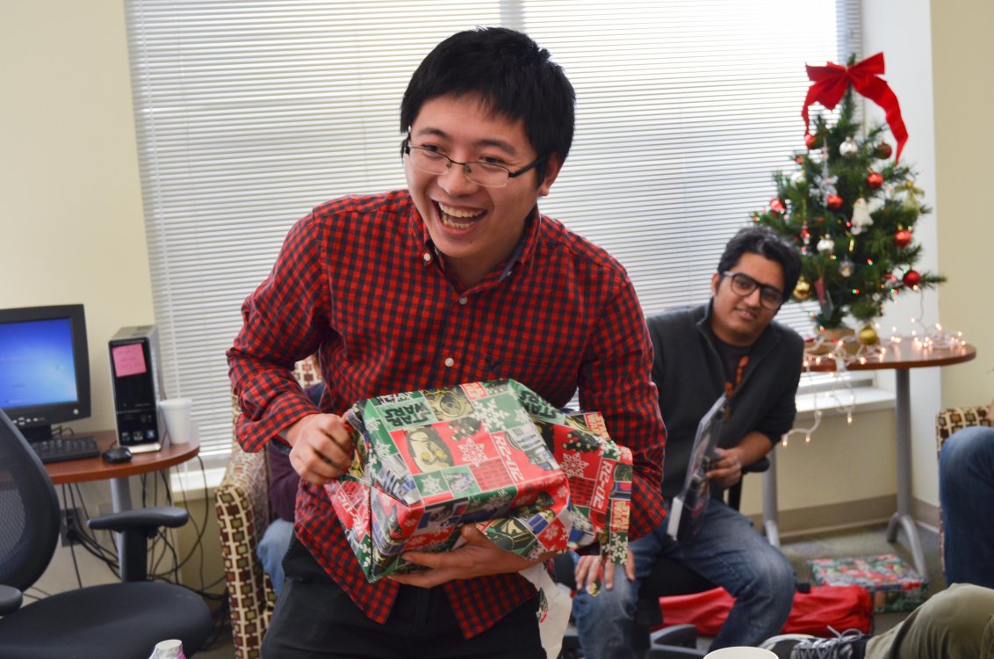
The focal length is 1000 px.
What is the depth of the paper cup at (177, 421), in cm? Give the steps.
Edge pixels: (176, 398), (175, 445)
True span ≈ 14.5 cm
Span in the image = √((176 − 175)² + (445 − 398)²) = 47 px
Distance = focal length × true span ÷ span in the image = 1000 × 14.5 ÷ 47 = 308.5 cm
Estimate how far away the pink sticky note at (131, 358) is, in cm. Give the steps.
Edge pixels: (112, 362), (145, 357)
True span ≈ 10.1 cm
Span in the image = √((145 − 112)² + (362 − 357)²) = 33 px
Distance = focal length × true span ÷ span in the image = 1000 × 10.1 ÷ 33 = 306.1 cm
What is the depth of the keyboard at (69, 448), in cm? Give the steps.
Edge pixels: (35, 452), (97, 445)
True span ≈ 18.7 cm
Span in the image = √((97 − 35)² + (452 − 445)²) = 62 px
Distance = focal length × true span ÷ span in the image = 1000 × 18.7 ÷ 62 = 301.6 cm
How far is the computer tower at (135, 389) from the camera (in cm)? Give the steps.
Edge pixels: (132, 327), (140, 454)
True span ≈ 38.4 cm
Span in the image = √((140 − 132)² + (454 − 327)²) = 127 px
Distance = focal length × true span ÷ span in the image = 1000 × 38.4 ÷ 127 = 302.4 cm
